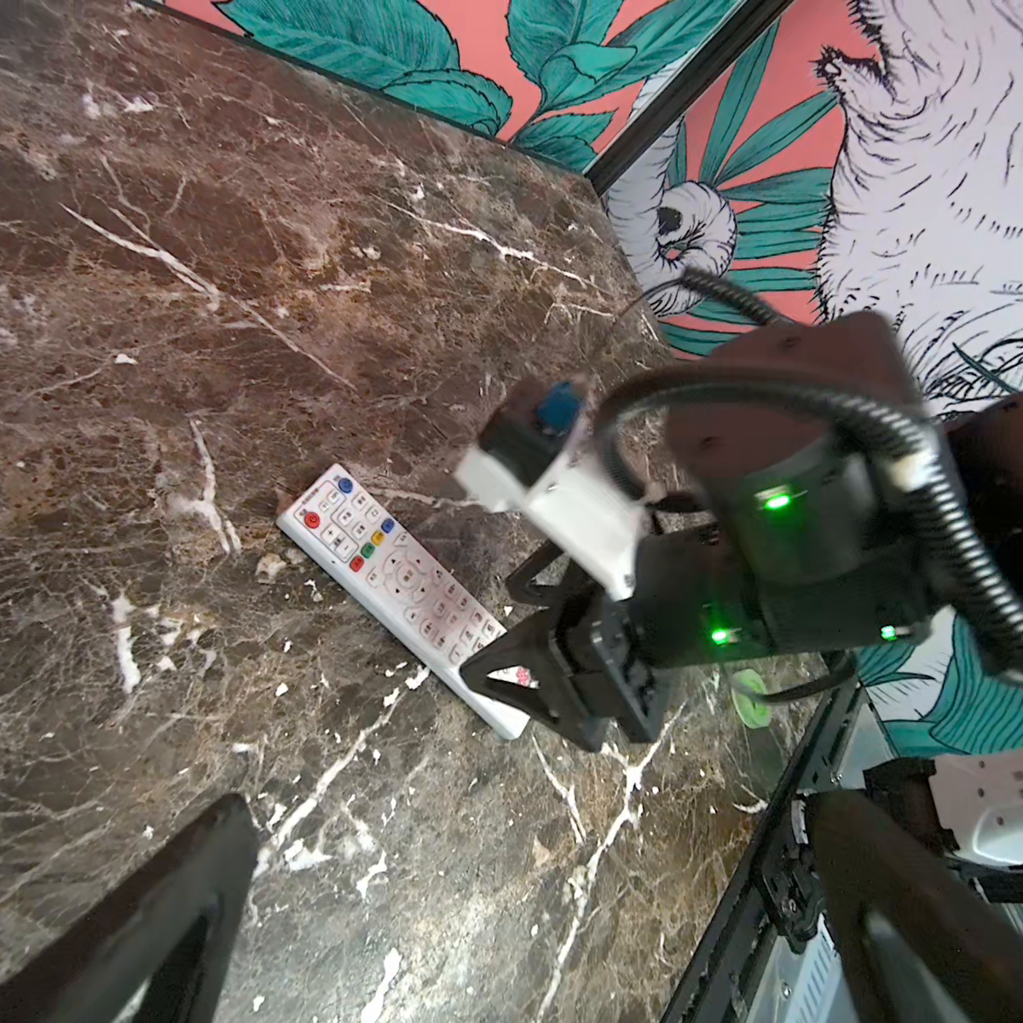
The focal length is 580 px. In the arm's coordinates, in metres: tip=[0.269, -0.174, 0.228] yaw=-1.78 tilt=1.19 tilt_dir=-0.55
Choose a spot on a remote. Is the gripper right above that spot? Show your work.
Remote: at (335, 520)
Where the gripper would land: (173, 881)
Error right in the picture ≈ 0.028 m
Error up in the picture ≈ 0.159 m
Picture right, in the arm's axes = (cos(yaw), sin(yaw)) = (cos(-1.78), sin(-1.78)) = (-0.208, -0.978)
Picture up, in the arm's axes = (-sin(yaw), cos(yaw)) = (0.978, -0.208)
Move = error right · picture right + error up · picture up = 0.028 · (-0.208, -0.978) + 0.159 · (0.978, -0.208) = (0.150, -0.060) m
Target = tip + move = (0.269, -0.174) + (0.150, -0.060) = (0.419, -0.234) m
Length of the move = √(0.150² + (-0.060)²) = 0.162 m
Lined up (within 0.02 m)? 0.162 ≥ 0.02, so no
